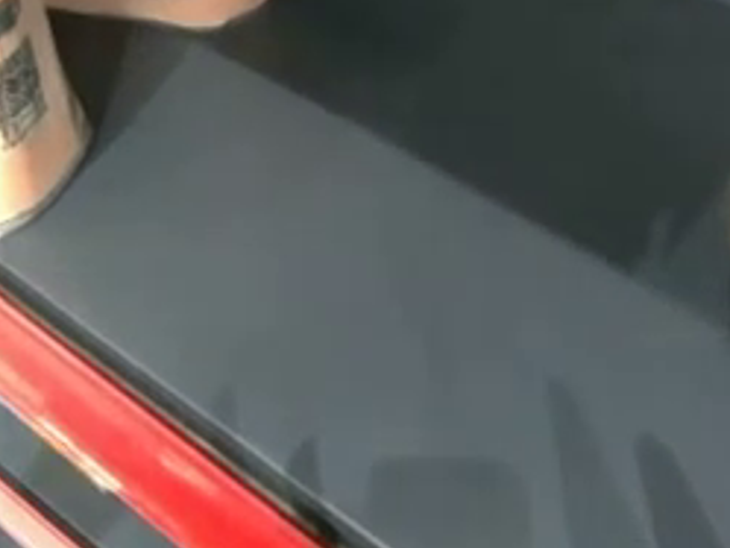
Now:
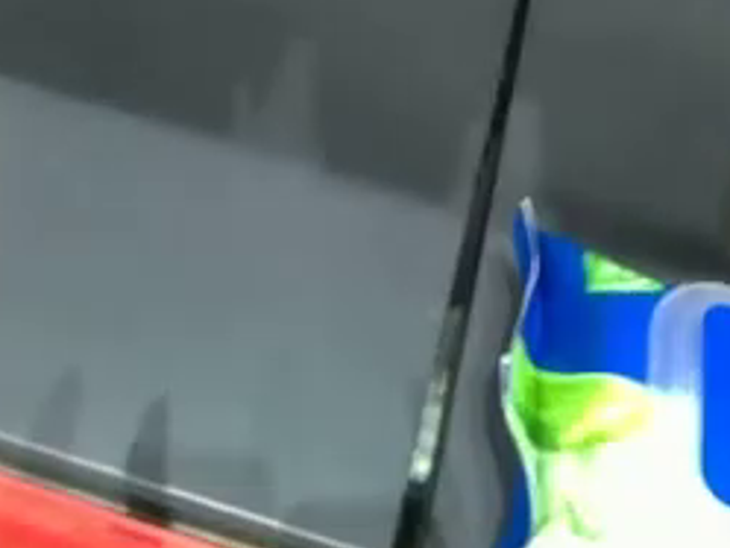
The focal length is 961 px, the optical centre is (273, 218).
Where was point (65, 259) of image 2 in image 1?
[445, 360]
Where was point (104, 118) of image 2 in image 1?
[508, 222]
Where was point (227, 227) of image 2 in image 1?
[615, 369]
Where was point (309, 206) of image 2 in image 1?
[709, 369]
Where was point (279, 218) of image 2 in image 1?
[674, 374]
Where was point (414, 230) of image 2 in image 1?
out of view
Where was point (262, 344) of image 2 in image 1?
[629, 508]
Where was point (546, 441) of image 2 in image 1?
out of view
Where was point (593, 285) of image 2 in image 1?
out of view
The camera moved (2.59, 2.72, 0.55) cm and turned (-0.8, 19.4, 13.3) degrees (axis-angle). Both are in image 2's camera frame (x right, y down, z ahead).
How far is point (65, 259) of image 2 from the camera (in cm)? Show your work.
In image 1: (445, 360)
Lens distortion: small
With the camera's turn undone = (445, 360) rotated by (0.8, -19.4, -13.3) degrees = (146, 340)
Parallax in x = 146 - 65 = 81 px
Pixels from centre = 146 - 273 = -127 px
Depth = (focal length * move right - pixels from centre * move ahead) / parallax = (961 * 2.59 - (-127) * 0.55) / 81 = (2488.99 - (-69.85)) / 81 = 2558.84 / 81 = 31.6 cm
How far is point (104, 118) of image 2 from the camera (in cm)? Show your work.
In image 1: (508, 222)
Lens distortion: small
With the camera's turn undone = (508, 222) rotated by (0.8, -19.4, -13.3) degrees = (174, 193)
Parallax in y = 193 - 118 = 75 px
Pixels from centre = 193 - 218 = -25 px
Depth = (focal length * move down - pixels from centre * move ahead) / parallax = (961 * 2.72 - (-25) * 0.55) / 75 = (2613.92 - (-13.75)) / 75 = 2627.67 / 75 = 35.0 cm
